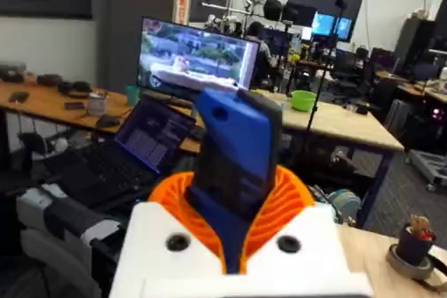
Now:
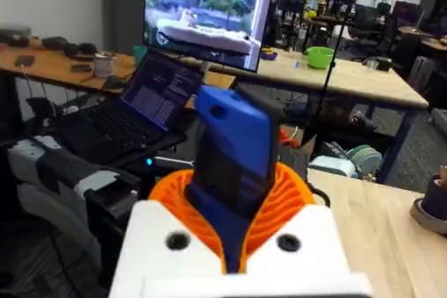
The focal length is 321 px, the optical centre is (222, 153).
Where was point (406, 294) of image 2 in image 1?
out of view
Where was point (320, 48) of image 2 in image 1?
[303, 92]
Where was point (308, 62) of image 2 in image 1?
[292, 104]
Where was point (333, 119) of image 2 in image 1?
[316, 158]
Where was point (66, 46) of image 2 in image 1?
[60, 84]
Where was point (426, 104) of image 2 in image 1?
[402, 147]
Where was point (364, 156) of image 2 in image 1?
[344, 200]
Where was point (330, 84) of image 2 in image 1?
[313, 126]
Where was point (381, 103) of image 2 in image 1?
[360, 145]
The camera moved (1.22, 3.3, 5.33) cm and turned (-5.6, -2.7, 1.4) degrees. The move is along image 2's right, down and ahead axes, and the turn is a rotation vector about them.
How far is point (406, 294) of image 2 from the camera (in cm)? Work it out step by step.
Match in image 1: out of view, so can't triangulate
Depth by eye ≈ 55.5 cm
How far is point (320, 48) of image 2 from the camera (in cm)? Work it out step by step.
Match in image 1: (303, 92)
Lens distortion: small
Corrected for the turn = (303, 92) rotated by (5.6, 2.7, -1.4) degrees = (320, 55)
Parallax in y = 55 - 48 = 7 px, too small to triangulate
Depth by eye ≈ 214.5 cm
